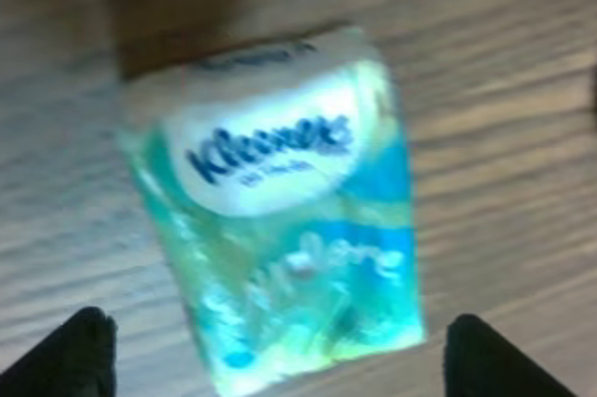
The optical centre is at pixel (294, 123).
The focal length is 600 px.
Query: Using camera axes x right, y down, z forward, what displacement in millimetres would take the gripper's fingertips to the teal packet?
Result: (-5, -32, 13)
